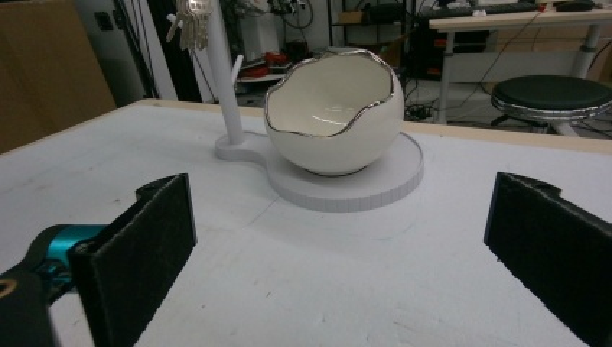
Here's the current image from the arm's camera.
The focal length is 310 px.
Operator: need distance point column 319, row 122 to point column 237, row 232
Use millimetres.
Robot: 140 millimetres
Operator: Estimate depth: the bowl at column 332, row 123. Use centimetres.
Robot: 32.9 centimetres
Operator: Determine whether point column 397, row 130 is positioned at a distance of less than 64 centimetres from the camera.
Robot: yes
